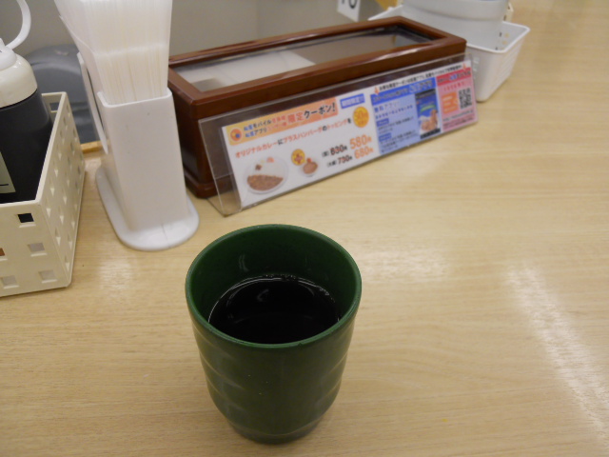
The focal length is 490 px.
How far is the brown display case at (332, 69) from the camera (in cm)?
48.5
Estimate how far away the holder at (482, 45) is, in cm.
62.9
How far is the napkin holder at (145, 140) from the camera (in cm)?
37.3
